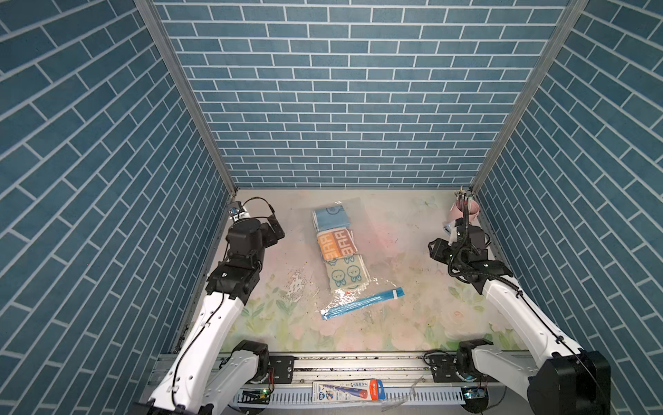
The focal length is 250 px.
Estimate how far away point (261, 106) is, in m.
0.941
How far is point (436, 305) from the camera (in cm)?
88.1
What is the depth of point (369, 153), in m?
1.114
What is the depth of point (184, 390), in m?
0.387
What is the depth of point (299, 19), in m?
0.744
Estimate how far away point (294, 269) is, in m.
0.964
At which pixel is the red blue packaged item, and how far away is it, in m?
(358, 389), 0.710 m
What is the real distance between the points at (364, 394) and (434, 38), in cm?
106.7
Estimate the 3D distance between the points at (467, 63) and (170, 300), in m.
1.247
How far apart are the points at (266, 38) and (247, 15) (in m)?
0.071
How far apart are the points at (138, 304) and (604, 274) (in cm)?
123.1
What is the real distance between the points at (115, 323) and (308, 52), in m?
0.920
